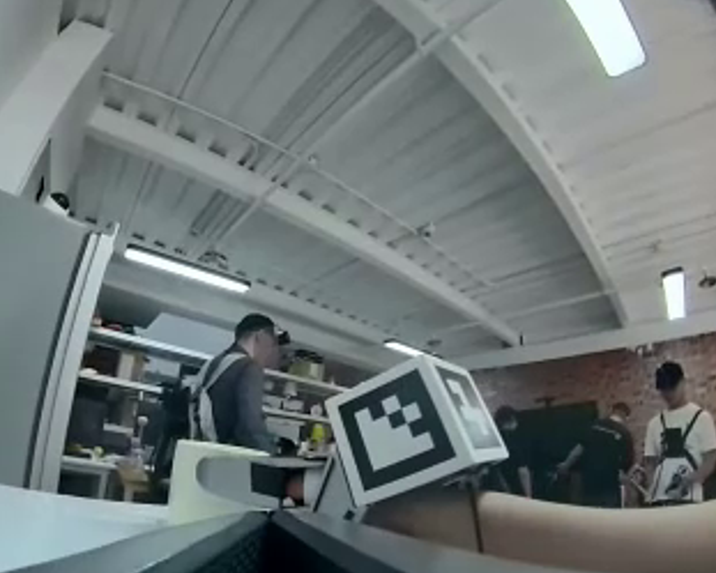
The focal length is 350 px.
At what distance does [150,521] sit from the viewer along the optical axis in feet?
0.825

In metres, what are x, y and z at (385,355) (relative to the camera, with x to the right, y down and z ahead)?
(0.352, 0.837, 4.246)

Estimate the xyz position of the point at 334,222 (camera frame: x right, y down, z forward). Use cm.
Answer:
(-17.3, -50.9, 276.6)

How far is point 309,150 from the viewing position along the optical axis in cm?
189.8

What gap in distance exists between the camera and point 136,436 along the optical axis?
2134 millimetres

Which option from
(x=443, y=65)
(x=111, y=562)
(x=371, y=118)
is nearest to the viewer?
(x=111, y=562)

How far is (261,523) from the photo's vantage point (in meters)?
0.086

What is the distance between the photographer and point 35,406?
40.6 cm

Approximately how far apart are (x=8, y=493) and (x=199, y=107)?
7.232 feet

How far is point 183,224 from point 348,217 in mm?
1458

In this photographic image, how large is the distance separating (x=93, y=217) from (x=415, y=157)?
280.5 centimetres

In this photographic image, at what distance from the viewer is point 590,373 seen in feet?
12.266

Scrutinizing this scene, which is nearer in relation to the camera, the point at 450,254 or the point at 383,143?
the point at 383,143

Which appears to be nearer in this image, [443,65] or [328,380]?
[443,65]

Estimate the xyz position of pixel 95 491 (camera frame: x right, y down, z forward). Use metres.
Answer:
(-1.829, 1.421, 1.728)

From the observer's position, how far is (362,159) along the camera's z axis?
2.305 m

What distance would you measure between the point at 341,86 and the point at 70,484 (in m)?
3.277

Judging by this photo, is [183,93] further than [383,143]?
No

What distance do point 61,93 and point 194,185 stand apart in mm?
1374

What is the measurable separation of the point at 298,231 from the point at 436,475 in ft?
9.653

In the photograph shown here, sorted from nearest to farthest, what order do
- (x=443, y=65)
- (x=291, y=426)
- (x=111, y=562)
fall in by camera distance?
(x=111, y=562) → (x=443, y=65) → (x=291, y=426)

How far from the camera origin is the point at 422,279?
3.361 meters

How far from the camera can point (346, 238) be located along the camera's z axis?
9.155ft
